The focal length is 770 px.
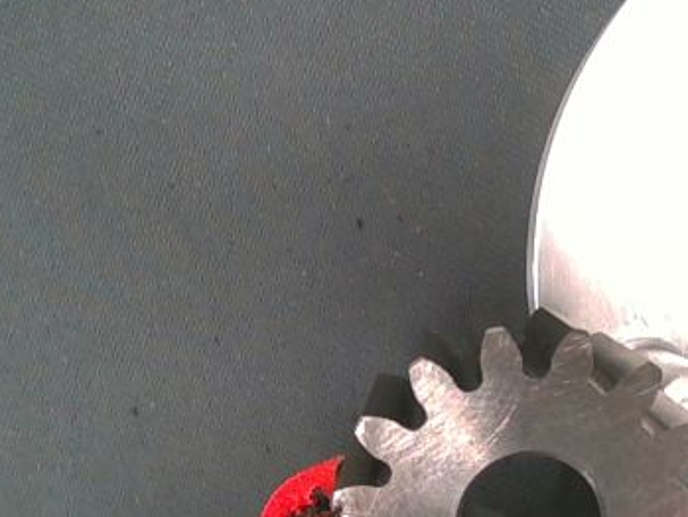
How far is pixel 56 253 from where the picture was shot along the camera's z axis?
14.1 cm

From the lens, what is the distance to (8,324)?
142 mm

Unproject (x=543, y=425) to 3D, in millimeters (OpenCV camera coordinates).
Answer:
(20, 17, 74)

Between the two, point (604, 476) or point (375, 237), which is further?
point (375, 237)

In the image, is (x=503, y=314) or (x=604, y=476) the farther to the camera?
(x=503, y=314)

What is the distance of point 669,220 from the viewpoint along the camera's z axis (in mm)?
127

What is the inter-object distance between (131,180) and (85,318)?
1.01 inches

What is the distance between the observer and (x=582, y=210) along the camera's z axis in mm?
129

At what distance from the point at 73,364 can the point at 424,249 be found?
65 millimetres

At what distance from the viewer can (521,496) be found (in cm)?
10.0

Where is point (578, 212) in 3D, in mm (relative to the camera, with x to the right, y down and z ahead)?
(40, -8, 129)

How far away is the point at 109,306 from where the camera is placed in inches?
5.54

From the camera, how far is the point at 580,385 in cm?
7.3

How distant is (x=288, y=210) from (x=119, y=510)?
0.205 ft

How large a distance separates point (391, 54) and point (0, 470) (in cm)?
10.2

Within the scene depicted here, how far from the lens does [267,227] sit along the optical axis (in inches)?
5.43

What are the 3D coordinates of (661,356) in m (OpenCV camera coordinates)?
(0.050, 0.015, 0.115)

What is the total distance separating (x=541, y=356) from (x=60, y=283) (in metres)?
0.095

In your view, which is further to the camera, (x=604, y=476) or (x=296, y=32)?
(x=296, y=32)

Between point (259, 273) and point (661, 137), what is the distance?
7.3cm

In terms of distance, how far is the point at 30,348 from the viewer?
0.142 metres
